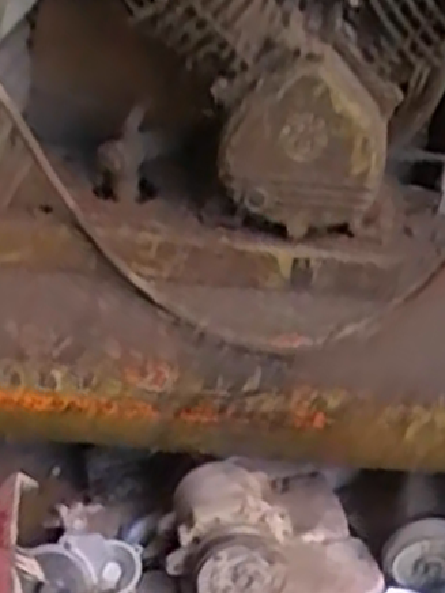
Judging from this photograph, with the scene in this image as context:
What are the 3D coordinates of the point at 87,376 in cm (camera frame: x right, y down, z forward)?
(-13.5, 8.1, 106.0)

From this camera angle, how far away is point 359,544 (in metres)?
1.215

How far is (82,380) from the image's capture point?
41.87 inches

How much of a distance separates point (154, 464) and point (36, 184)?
465mm

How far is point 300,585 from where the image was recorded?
3.756 feet

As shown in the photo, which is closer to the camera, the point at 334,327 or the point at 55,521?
the point at 334,327

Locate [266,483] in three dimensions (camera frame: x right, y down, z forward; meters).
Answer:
(0.050, 0.216, 1.193)

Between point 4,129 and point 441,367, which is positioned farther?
point 441,367

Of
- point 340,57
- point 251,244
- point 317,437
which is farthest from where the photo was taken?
point 317,437

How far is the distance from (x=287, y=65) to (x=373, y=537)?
622 millimetres

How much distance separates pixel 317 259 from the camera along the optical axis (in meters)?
1.016

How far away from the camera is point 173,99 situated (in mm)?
1205

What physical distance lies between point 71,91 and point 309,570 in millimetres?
578

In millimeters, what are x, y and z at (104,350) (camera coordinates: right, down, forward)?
(-118, 55, 1055)

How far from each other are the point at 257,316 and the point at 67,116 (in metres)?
0.289

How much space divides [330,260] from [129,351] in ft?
0.717

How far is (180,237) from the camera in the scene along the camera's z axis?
3.363 feet

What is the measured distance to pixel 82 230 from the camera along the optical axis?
3.403 ft

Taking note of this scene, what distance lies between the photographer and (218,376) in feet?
3.469

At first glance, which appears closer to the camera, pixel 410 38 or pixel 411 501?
pixel 410 38

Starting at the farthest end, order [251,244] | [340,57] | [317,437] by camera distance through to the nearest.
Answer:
[317,437]
[251,244]
[340,57]

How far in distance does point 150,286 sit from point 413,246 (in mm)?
262

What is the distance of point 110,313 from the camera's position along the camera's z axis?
1051mm
